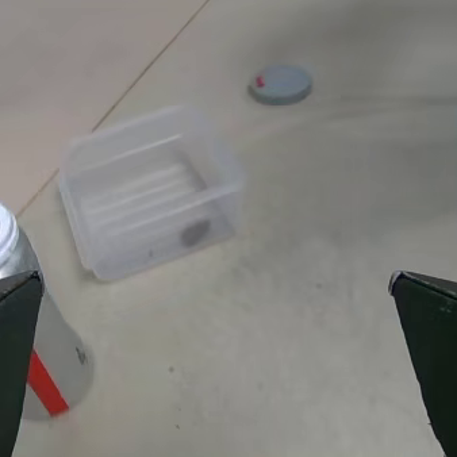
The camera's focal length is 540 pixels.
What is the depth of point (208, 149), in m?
0.345
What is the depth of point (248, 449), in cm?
23.5
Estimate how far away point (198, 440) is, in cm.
24.2
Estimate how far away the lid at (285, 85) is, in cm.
40.9
